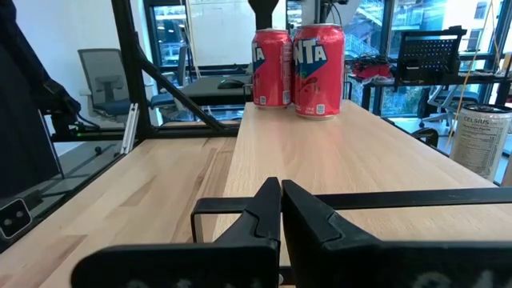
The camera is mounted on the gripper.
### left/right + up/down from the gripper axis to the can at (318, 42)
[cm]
right by 6.1 cm and up by 6.1 cm

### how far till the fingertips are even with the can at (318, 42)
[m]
0.249 m

